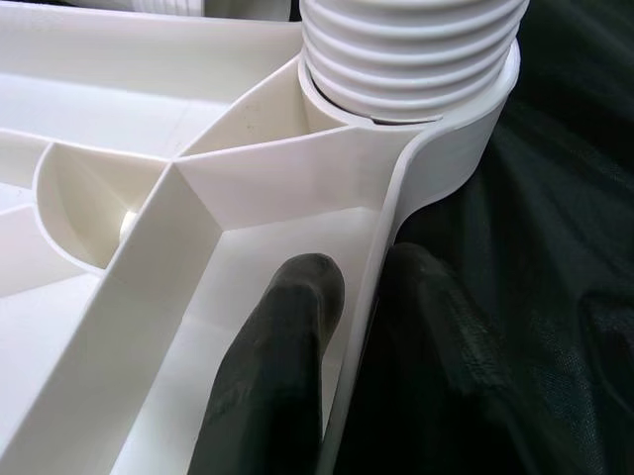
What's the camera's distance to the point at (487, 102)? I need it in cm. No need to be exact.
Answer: About 9 cm.
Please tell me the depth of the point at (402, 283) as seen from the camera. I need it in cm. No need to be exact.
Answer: About 8 cm.
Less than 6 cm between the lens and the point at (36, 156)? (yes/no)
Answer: No.
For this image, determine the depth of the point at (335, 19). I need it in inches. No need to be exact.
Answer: About 3 in.
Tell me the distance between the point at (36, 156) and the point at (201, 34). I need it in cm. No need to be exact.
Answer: About 7 cm.
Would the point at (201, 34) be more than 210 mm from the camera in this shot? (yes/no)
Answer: No.
